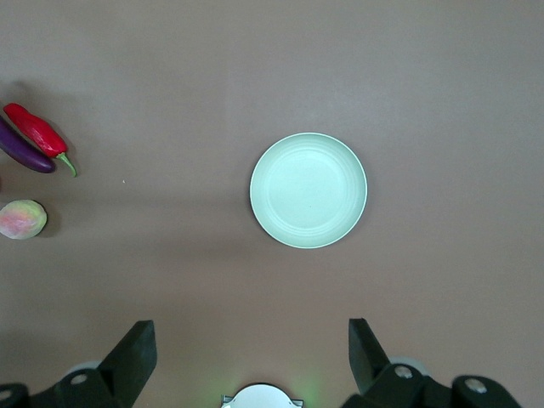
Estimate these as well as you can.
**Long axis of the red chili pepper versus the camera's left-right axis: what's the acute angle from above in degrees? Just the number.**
46

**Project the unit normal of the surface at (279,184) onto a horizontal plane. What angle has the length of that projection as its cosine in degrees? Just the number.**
87

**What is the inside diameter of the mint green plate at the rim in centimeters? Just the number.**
20

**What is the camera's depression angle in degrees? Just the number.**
80

